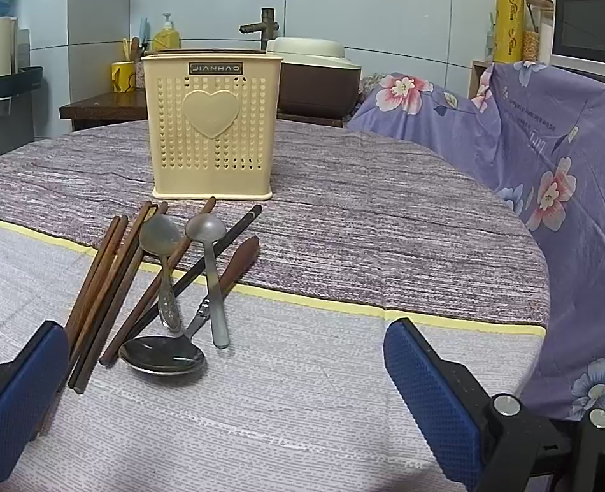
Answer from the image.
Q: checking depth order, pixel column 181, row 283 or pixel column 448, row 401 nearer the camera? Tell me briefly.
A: pixel column 448, row 401
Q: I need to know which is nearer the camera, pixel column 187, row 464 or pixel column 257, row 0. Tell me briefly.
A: Pixel column 187, row 464, by the look of it.
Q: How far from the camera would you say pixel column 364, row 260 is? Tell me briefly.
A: Somewhere near 0.332 m.
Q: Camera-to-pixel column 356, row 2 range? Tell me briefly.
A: Its depth is about 1.151 m.
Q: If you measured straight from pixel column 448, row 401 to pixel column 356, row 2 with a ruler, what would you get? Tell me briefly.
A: They're about 1.381 m apart.
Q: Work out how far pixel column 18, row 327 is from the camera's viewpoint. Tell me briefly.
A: The camera is 0.204 m from pixel column 18, row 327.
